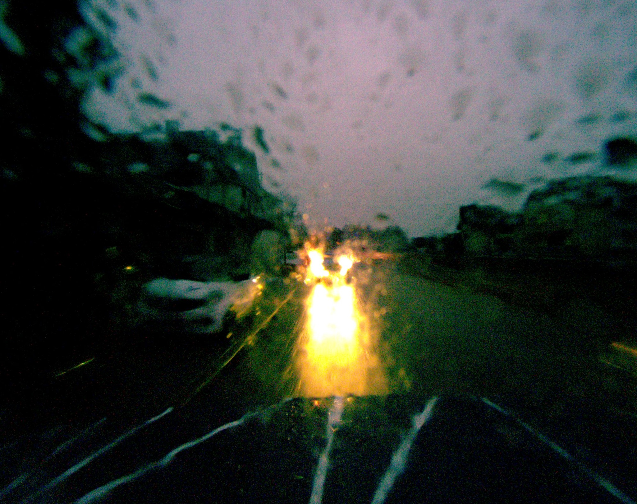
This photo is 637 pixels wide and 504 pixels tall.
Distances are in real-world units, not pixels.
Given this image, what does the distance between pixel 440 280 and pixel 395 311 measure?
719 centimetres

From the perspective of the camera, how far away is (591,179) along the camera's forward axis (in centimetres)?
3226

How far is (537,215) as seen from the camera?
34552 millimetres

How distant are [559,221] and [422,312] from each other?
35.2 metres

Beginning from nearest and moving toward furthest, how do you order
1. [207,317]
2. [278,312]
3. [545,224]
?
[207,317] < [278,312] < [545,224]

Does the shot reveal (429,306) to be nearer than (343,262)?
Yes

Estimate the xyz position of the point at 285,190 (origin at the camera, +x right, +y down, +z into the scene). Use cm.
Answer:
(-204, -386, 1819)

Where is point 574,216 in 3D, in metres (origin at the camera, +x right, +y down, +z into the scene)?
(27.45, -3.79, 28.43)

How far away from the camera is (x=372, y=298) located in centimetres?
1024

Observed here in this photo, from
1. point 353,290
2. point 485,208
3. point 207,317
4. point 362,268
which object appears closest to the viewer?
point 207,317

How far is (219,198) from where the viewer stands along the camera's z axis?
1706 cm

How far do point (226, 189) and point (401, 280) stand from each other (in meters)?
11.3

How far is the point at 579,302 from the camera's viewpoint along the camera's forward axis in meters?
6.22

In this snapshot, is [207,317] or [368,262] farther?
[368,262]

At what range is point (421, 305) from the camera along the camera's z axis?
8540 mm

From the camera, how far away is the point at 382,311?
7.93 m

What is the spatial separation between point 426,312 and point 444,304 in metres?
1.32

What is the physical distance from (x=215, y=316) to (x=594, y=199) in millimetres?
38617

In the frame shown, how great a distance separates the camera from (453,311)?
24.6 feet

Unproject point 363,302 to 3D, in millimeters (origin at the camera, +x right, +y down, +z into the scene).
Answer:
(1532, 1719, 9452)

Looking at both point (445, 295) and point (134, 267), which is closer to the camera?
point (134, 267)

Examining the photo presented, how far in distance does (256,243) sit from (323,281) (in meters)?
9.50

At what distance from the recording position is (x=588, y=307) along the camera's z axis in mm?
5959
